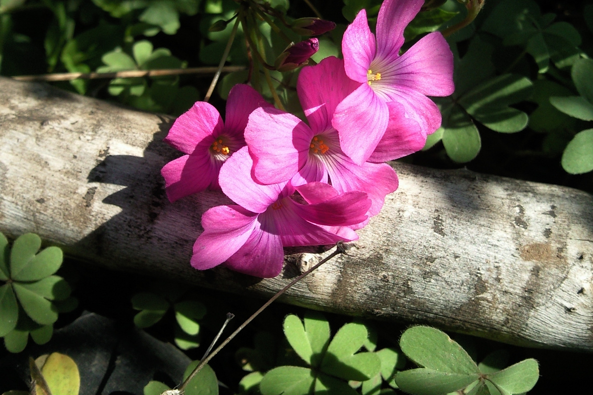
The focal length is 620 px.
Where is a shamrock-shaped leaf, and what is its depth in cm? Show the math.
Location: (478, 104)
Endpoints: (452, 158), (491, 46)
Apparent size = sqrt((491 - 452)**2 + (158 - 46)**2) = 119 px
Physical size ~ 2.7 cm
Depth = focal length * physical size / apparent size = 620 * 2.7 / 119 = 14.1 cm
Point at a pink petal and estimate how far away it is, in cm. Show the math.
Location: (298, 226)
Endpoints: (267, 211), (348, 240)
Apparent size = sqrt((348 - 267)**2 + (240 - 211)**2) = 86 px
Physical size ~ 1.5 cm
Depth = focal length * physical size / apparent size = 620 * 1.5 / 86 = 10.8 cm
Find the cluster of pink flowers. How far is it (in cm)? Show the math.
Location: (313, 150)
Endpoints: (191, 262), (444, 40)
Apparent size = sqrt((444 - 191)**2 + (262 - 40)**2) = 337 px
Physical size ~ 5.7 cm
Depth = focal length * physical size / apparent size = 620 * 5.7 / 337 = 10.5 cm
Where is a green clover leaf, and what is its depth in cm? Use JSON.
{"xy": [15, 287], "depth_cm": 12.7}
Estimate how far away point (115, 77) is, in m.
0.164
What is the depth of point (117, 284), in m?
0.145
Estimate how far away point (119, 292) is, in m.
0.144
